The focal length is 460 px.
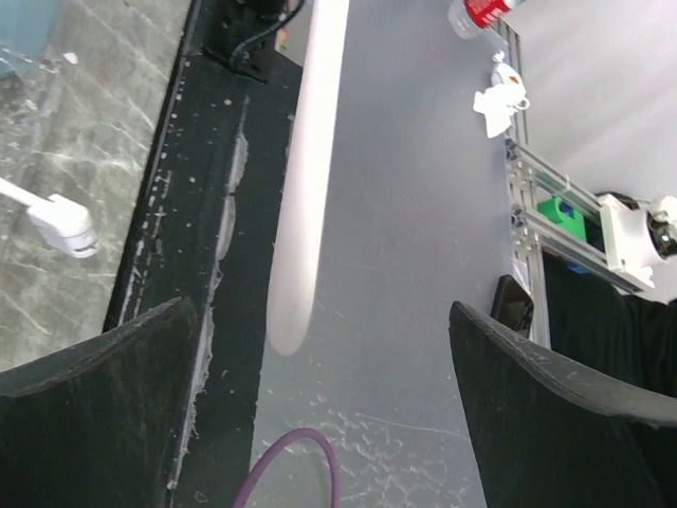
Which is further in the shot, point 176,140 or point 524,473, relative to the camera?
point 176,140

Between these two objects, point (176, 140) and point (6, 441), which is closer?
point (6, 441)

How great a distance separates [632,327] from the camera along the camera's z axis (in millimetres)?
891

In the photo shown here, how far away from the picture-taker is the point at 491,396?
0.357 feet

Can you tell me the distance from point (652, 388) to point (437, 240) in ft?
2.000

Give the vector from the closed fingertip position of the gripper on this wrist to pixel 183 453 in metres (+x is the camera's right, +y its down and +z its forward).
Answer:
(-0.106, 0.126, 0.178)

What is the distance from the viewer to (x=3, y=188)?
0.216m

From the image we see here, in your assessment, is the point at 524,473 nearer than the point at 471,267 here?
Yes

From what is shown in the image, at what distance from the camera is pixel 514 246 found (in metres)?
0.684

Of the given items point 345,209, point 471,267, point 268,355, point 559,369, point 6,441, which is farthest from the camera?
point 471,267

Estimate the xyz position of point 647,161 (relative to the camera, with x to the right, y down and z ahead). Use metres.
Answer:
(1.034, -0.309, 1.512)

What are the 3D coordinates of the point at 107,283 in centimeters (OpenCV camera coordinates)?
(-16.8, 2.1, 33.1)

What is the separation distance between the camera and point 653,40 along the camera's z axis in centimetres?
109.5

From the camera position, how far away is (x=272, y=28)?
47.2 cm

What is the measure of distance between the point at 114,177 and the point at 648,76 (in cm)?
136.8

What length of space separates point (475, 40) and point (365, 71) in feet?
1.028

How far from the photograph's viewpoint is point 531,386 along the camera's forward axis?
87 millimetres

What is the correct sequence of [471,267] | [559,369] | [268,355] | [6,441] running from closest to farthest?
1. [6,441]
2. [559,369]
3. [268,355]
4. [471,267]

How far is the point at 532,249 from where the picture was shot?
0.714m

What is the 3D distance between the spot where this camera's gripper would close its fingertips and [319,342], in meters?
0.284

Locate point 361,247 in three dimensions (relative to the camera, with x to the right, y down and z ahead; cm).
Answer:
(2.4, -0.7, 49.0)

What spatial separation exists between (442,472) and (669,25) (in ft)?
3.816

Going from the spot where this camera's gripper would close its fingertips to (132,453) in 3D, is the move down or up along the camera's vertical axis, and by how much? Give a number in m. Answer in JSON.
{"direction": "down", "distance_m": 0.028}

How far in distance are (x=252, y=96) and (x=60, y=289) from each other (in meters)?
0.251

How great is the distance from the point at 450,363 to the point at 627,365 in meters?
0.555

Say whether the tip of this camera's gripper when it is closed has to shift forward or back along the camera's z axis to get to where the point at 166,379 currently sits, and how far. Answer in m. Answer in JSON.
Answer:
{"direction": "back", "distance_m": 0.023}

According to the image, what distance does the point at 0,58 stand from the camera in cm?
32.5
